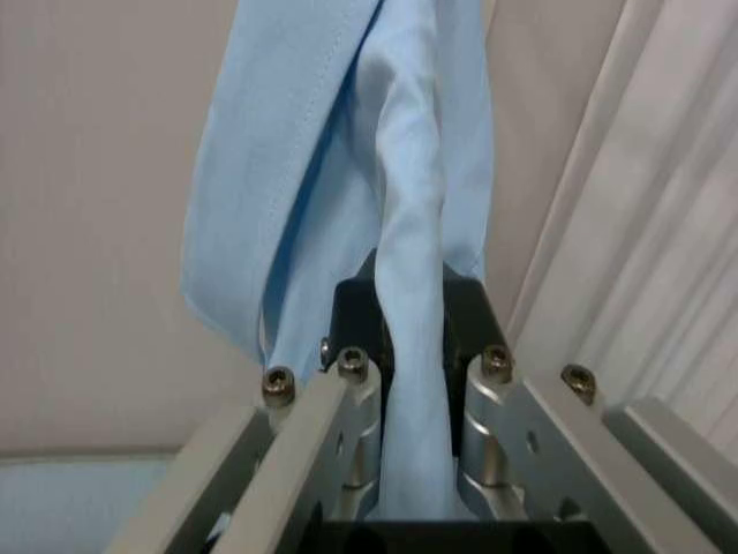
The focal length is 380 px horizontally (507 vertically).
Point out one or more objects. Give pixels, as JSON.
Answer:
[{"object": "blue shirt", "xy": [404, 208]}]

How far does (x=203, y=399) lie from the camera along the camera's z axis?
23.58 inches
